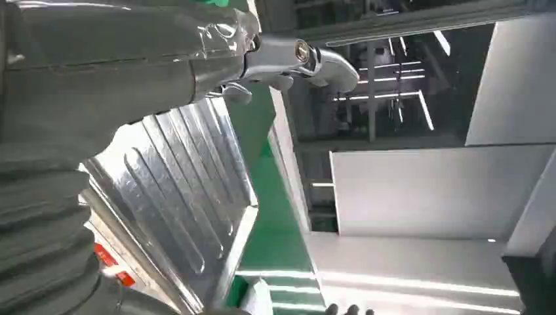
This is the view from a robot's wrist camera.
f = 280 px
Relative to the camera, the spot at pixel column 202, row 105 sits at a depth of 383 millimeters.
